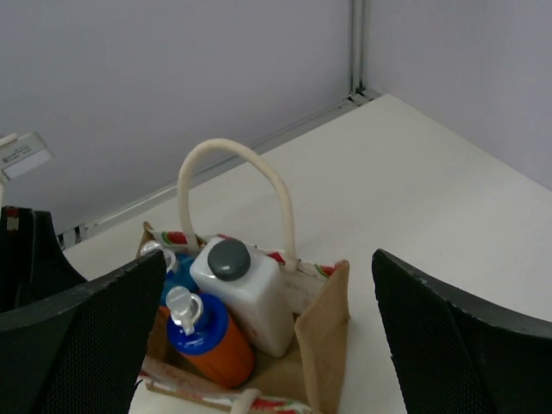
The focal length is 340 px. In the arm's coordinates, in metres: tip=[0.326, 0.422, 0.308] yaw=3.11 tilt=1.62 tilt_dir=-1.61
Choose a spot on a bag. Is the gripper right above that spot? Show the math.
Bag: at (323, 295)
Where the gripper would land: (305, 409)
Error right in the image ~ 0.026 m
Error up in the image ~ 0.050 m
Image right, in the arm's axes = (cos(yaw), sin(yaw)) = (cos(3.11), sin(3.11)) = (-1.000, 0.032)
Image up, in the arm's axes = (-sin(yaw), cos(yaw)) = (-0.032, -1.000)
Move = error right * image right + error up * image up = 0.026 * (-1.000, 0.032) + 0.050 * (-0.032, -1.000) = (-0.028, -0.049) m
New position = tip + move = (0.326, 0.422) + (-0.028, -0.049) = (0.298, 0.373) m
Length of the move = sqrt((-0.028)**2 + (-0.049)**2) = 0.056 m
Lined up (within 0.02 m)? 0.056 >= 0.02, so no
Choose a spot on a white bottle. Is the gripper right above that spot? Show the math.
White bottle: at (238, 275)
Where the gripper would land: (305, 409)
Error right in the image ~ -0.041 m
Error up in the image ~ 0.064 m
Image right, in the arm's axes = (cos(yaw), sin(yaw)) = (cos(3.11), sin(3.11)) = (-1.000, 0.032)
Image up, in the arm's axes = (-sin(yaw), cos(yaw)) = (-0.032, -1.000)
Move = error right * image right + error up * image up = -0.041 * (-1.000, 0.032) + 0.064 * (-0.032, -1.000) = (0.039, -0.065) m
New position = tip + move = (0.326, 0.422) + (0.039, -0.065) = (0.365, 0.357) m
Length of the move = sqrt(0.039**2 + (-0.065)**2) = 0.076 m
Lined up (within 0.02 m)? 0.076 >= 0.02, so no
